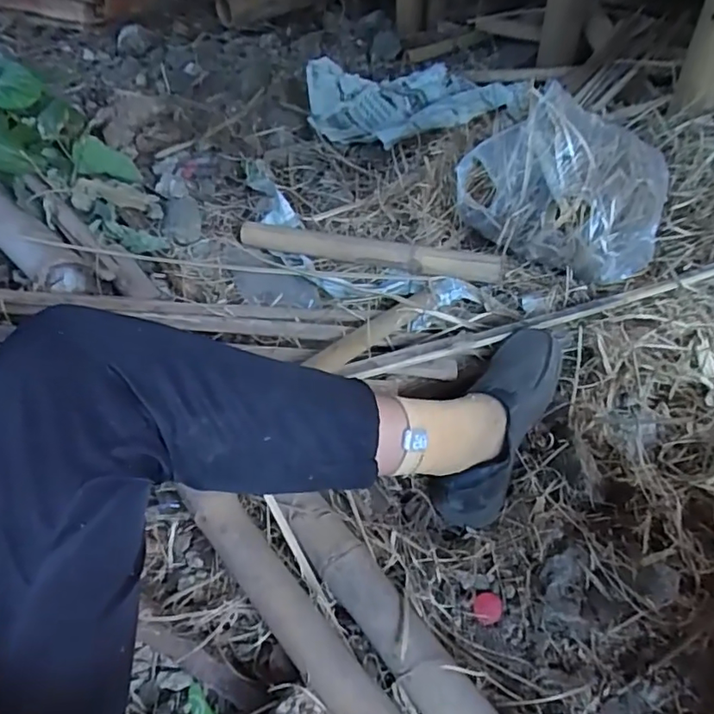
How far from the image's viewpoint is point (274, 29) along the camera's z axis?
163.5cm

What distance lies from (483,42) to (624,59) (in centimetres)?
38.6

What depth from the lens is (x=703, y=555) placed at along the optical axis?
584 millimetres

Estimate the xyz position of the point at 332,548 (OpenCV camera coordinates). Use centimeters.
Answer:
(-2.5, 19.3, 54.9)

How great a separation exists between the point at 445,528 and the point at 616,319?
358 mm

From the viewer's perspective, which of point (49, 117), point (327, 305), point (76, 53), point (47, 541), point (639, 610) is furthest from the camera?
point (76, 53)

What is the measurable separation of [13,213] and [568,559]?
945mm

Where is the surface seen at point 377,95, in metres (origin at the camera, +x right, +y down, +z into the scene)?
(0.047, -0.602, 1.252)

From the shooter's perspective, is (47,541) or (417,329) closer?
(47,541)

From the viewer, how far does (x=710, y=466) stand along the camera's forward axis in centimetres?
64.1

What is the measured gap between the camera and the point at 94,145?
1.01 meters

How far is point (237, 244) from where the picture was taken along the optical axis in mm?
953

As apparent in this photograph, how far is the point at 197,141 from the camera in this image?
1.21 metres

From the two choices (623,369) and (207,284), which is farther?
(207,284)

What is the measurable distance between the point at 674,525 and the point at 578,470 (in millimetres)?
109

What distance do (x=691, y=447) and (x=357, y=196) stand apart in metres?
0.69

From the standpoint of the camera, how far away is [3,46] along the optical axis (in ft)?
5.24

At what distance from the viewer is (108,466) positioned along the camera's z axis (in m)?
0.36

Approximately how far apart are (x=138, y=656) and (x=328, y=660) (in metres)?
0.19

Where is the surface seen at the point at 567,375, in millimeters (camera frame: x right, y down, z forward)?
(287, 25, 742)

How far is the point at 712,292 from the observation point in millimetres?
775

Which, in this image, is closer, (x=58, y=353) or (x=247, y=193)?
(x=58, y=353)

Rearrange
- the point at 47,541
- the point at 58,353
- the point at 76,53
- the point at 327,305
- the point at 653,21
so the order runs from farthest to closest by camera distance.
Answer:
1. the point at 76,53
2. the point at 653,21
3. the point at 327,305
4. the point at 58,353
5. the point at 47,541
